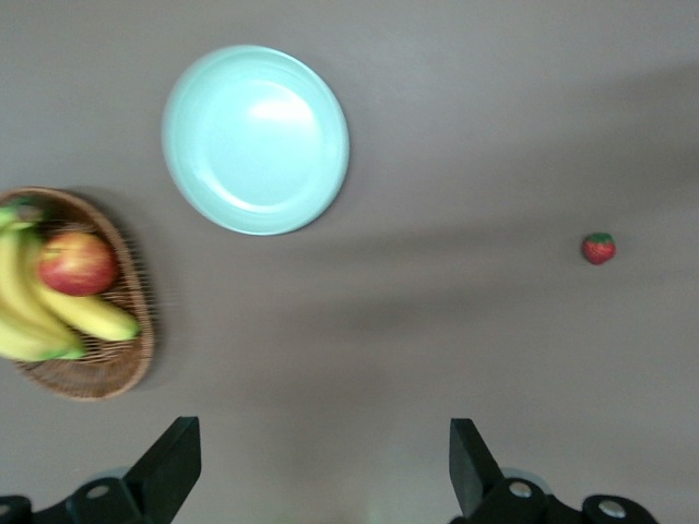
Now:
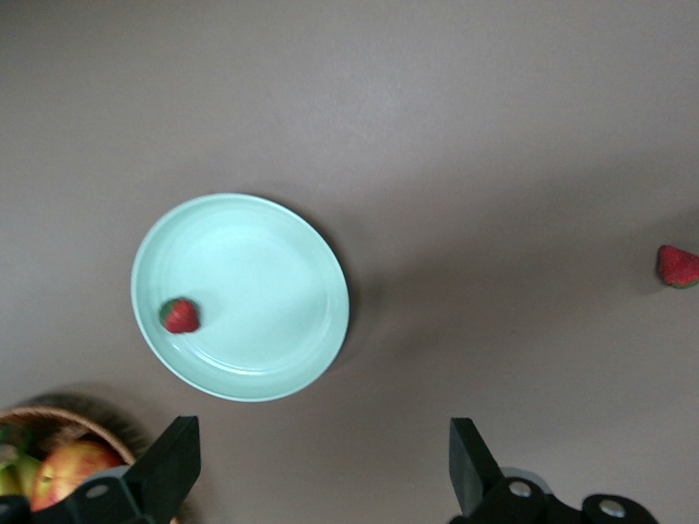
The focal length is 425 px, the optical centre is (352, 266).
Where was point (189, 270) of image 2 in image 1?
[219, 108]
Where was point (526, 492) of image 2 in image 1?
on the gripper
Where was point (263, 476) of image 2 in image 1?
[228, 308]
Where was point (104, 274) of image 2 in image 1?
[144, 94]
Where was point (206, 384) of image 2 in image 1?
[207, 209]
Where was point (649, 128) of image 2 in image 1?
[605, 96]
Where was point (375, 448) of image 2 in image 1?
[327, 304]
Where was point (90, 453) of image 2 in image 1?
[93, 239]
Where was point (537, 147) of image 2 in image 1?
[520, 87]
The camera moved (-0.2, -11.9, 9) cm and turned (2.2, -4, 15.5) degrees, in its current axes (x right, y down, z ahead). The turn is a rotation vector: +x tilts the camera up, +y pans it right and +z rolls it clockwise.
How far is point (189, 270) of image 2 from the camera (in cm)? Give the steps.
In image 1: (219, 108)
Lens distortion: small
Without the rotation = (219, 108) rotated by (-2.2, 4, -15.5) degrees = (218, 165)
Parallax in y = 165 - 270 = -105 px
Pixels from centre = 165 - 266 = -101 px
Depth = (focal length × move down - pixels from centre × move ahead) / parallax = (425 × (-11.9) - (-101) × 9) / (-105) = (-5057.5 - (-909)) / (-105) = -4148.5 / (-105) = 39.5 cm
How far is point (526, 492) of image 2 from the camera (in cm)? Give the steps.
In image 1: it moves with the camera, so can't triangulate
Depth by eye ≈ 10.2 cm
